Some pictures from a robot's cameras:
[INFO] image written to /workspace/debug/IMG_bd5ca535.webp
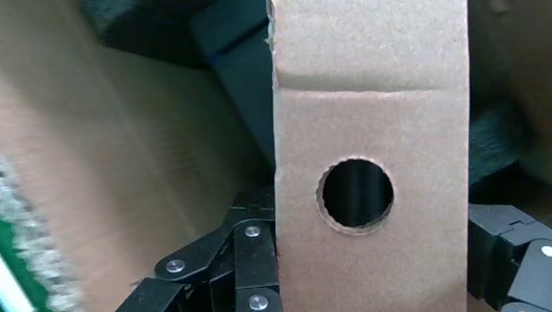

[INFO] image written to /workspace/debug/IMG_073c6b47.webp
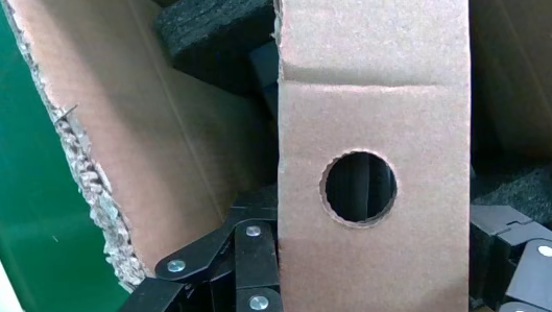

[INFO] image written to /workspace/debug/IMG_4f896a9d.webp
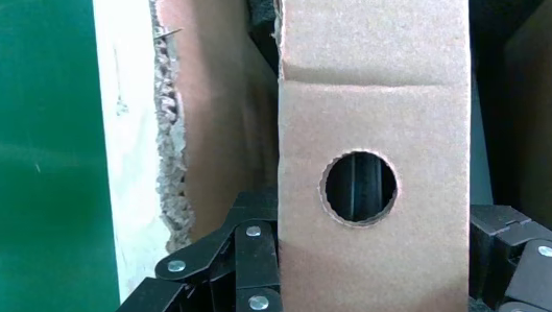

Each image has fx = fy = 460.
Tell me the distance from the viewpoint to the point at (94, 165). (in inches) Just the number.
46.3

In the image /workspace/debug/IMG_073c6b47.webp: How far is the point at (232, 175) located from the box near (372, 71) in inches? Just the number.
13.0

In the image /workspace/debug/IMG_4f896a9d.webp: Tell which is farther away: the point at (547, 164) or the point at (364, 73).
point at (547, 164)

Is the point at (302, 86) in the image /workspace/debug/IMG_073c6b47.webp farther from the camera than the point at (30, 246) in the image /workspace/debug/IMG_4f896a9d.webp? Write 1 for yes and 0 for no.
0

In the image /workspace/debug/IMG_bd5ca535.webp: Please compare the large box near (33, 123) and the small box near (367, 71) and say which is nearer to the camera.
small box

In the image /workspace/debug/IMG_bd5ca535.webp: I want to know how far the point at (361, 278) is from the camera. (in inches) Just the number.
5.0

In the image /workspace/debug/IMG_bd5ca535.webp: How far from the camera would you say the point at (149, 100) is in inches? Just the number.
16.8

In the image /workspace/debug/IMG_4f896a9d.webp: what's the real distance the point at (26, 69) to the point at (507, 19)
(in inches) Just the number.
46.1

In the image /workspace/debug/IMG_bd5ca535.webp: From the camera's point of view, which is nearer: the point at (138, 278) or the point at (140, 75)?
point at (138, 278)

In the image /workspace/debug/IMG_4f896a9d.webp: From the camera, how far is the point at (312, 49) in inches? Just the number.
4.9

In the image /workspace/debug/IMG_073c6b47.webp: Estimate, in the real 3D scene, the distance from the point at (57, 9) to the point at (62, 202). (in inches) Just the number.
40.9

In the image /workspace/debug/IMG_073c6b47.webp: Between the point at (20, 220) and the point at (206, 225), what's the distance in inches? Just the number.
43.5

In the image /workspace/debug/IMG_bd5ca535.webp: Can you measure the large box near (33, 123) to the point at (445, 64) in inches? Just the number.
10.1

